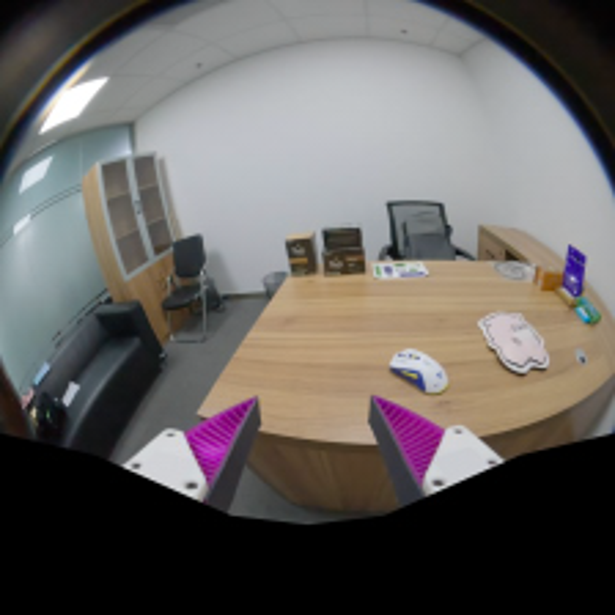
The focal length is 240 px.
**At what distance from the camera does the wooden table at (303, 344) appear? Report lengths in feet. No need to be exact. Answer in a sentence.**
Looking through the camera, the wooden table at (303, 344) is about 2 feet away.

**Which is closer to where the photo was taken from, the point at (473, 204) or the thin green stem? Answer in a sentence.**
I don't see any thin green stem in this image.

**If I drew a straight line from the point at (119, 193) to the white mouse at (418, 369), how long would it be? Report lengths in feet. No need to be exact. Answer in a sentence.**
Going straight from the point at (119, 193) to the white mouse at (418, 369) covers 8 feet.

